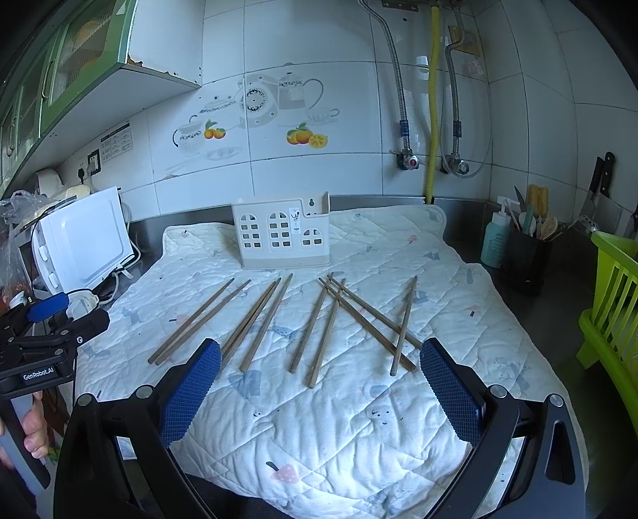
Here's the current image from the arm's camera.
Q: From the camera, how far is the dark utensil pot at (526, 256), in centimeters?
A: 35 cm
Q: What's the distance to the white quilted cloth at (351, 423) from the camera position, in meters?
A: 0.20 m
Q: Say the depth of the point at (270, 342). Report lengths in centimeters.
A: 31 cm
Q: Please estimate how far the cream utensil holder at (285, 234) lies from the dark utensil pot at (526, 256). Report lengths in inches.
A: 19 in
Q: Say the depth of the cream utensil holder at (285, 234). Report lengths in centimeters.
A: 47 cm
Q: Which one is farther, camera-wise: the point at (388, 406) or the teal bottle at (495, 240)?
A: The teal bottle at (495, 240)
